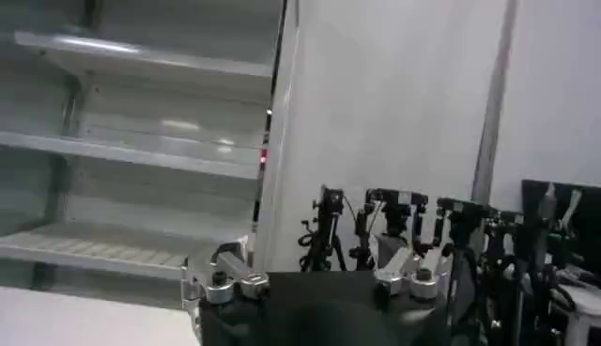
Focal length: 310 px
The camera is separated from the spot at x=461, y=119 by 1.62 m.
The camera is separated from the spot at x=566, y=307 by 1.00 m.
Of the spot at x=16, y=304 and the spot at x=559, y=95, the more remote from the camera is the spot at x=559, y=95.
